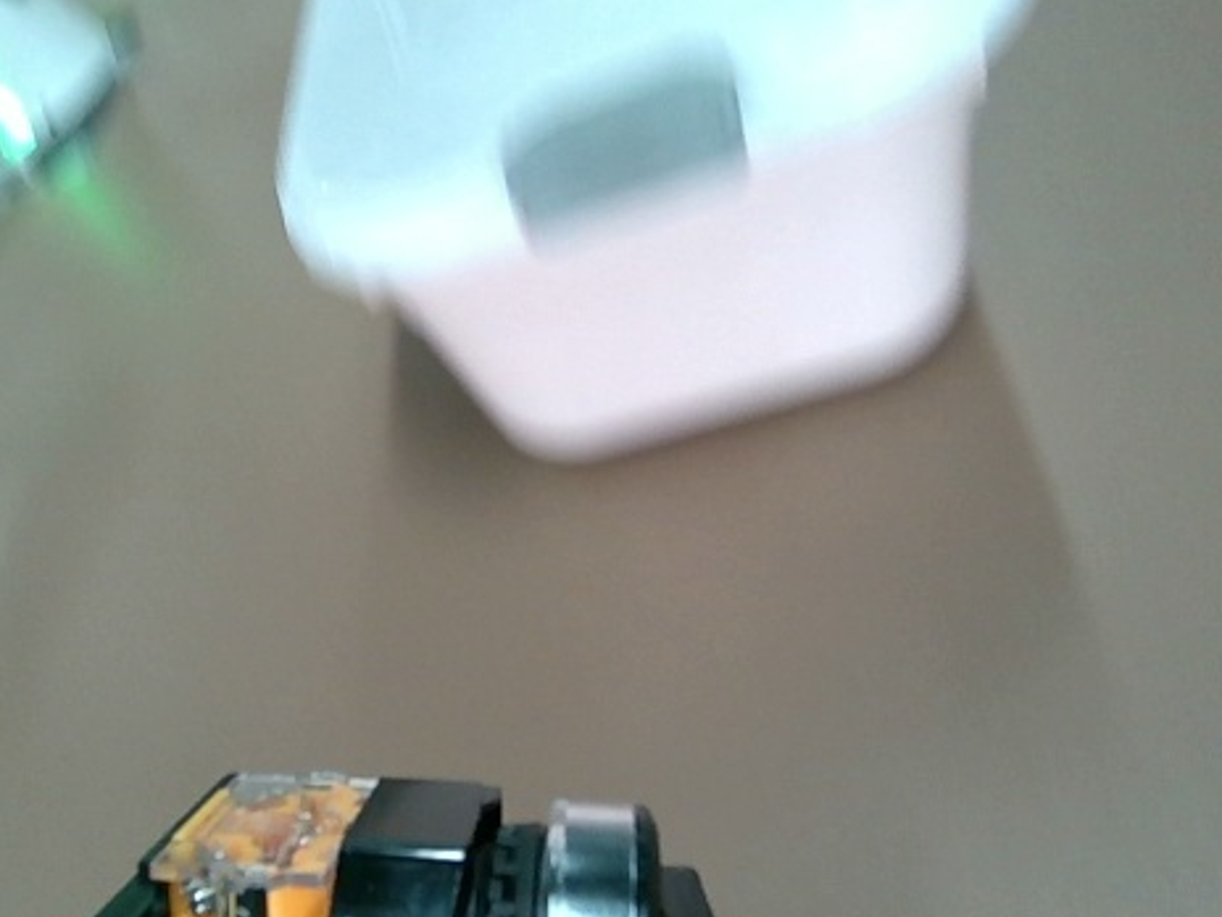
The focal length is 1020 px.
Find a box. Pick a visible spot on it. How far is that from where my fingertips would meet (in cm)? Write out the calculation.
Where the fingertips would meet: at (423, 910), depth ≈ 16.4 cm
Box: at (638, 151), depth ≈ 26.7 cm
Forward = object depth - fingertip depth = 26.7 - 16.4 = 10.3 cm
Right of the fingertips ≈ 5.0 cm
Down from the fingertips ≈ -16.2 cm
Total distance = √(forward² + right² + down²) = √(10.3² + 5.0² + (-16.2)²) = 19.8 cm
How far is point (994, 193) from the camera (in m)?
0.396
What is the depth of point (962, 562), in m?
0.326
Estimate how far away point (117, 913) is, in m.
0.137
